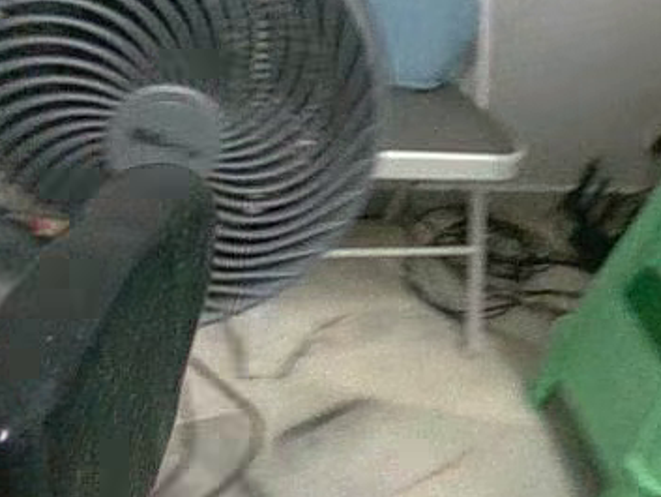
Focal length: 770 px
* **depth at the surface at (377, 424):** 1150 mm.
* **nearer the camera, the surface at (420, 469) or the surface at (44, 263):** The surface at (44, 263).
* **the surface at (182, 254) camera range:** 89 mm.
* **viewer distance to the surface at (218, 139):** 425 mm.
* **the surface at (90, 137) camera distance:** 409 mm.
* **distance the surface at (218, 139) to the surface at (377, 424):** 802 mm.
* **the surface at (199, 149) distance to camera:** 421 mm.
